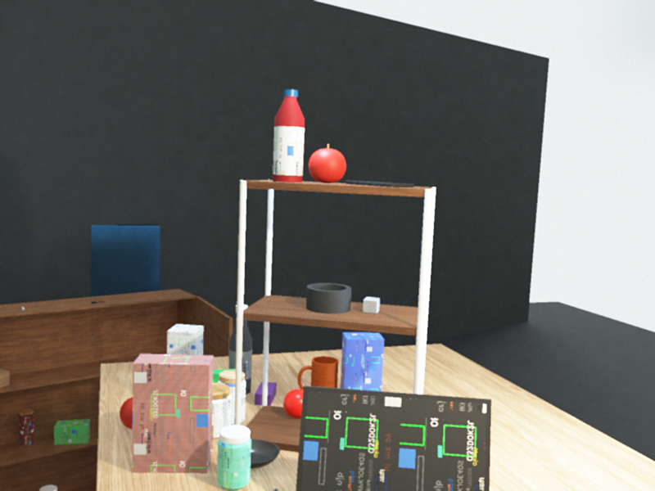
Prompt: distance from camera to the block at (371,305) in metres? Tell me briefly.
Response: The depth of the block at (371,305) is 1.35 meters.

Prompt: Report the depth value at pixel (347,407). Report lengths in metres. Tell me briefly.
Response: Measured from the camera, pixel (347,407) is 1.12 meters away.

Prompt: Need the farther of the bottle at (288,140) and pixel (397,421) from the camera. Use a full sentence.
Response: For the bottle at (288,140) versus pixel (397,421), the deeper object is the bottle at (288,140).

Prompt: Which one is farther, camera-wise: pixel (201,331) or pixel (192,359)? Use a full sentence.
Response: Comparing how far pixel (201,331) and pixel (192,359) are from the camera, the farther is pixel (201,331).

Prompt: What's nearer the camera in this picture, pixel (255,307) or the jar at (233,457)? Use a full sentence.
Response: Pixel (255,307) and the jar at (233,457) differ in depth, and the closer of them is the jar at (233,457).

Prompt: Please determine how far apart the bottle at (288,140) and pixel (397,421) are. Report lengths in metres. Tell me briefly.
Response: The bottle at (288,140) and pixel (397,421) are 0.59 meters apart.

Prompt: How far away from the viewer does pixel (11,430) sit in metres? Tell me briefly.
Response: The z-distance from the camera to pixel (11,430) is 2.44 meters.

